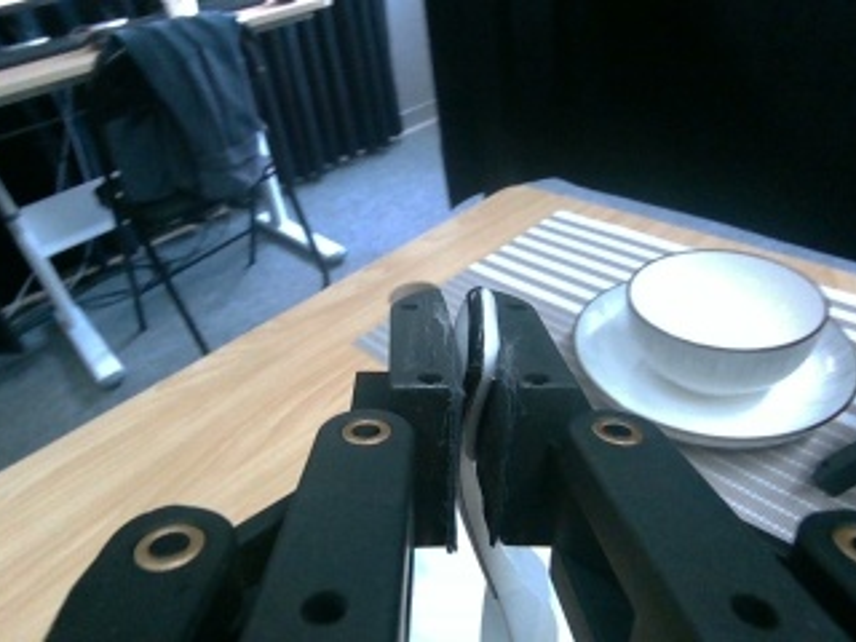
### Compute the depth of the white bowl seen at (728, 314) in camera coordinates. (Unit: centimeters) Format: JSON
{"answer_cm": 40.7}

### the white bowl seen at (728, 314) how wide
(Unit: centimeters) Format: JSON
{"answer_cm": 10.9}

